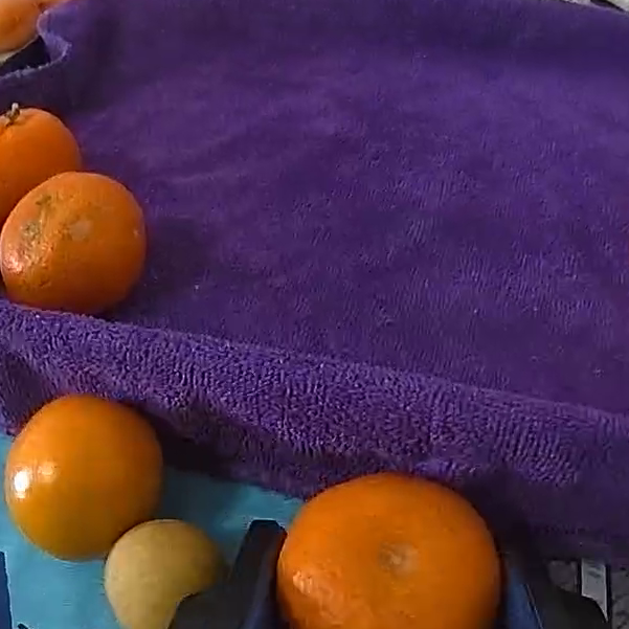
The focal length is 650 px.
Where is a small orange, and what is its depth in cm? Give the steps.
Location: (385, 563)
Edges: (285, 617), (497, 555)
Size in the image = √((497 - 285)² + (617 - 555)²) = 221 px
Real size ≈ 3.6 cm
Distance = focal length × real size / size in the image = 650 × 3.6 / 221 = 10.6 cm
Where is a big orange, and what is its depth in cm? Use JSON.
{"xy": [71, 247], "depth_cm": 14.0}
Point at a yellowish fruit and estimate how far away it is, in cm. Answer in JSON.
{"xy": [158, 563], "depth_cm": 10.5}
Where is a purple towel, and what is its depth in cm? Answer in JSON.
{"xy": [397, 195], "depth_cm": 18.9}
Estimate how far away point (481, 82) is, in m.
0.24
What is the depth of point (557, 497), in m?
0.11
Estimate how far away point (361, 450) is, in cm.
11.3
